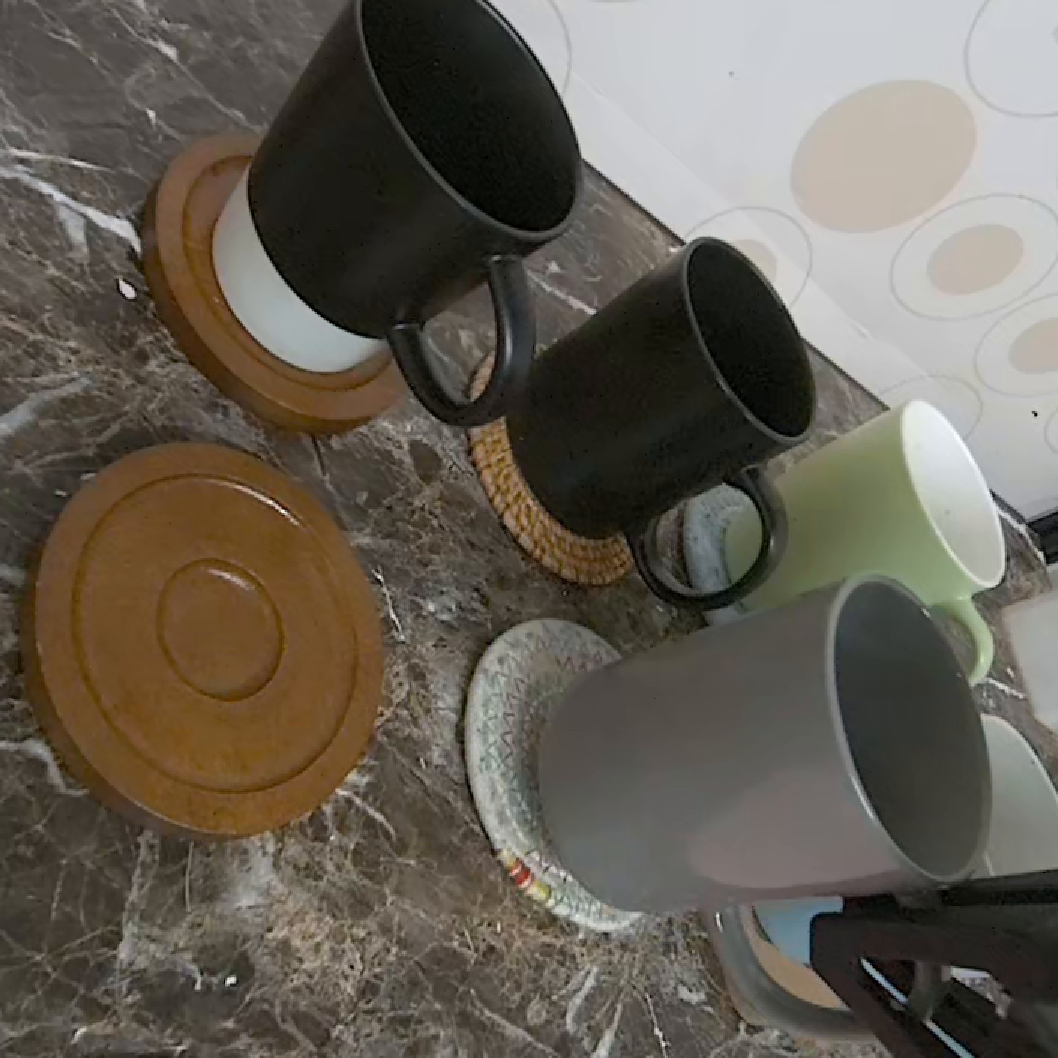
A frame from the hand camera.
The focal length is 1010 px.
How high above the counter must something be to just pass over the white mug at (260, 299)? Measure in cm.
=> 3.2
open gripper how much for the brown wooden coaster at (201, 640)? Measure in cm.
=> 10.8
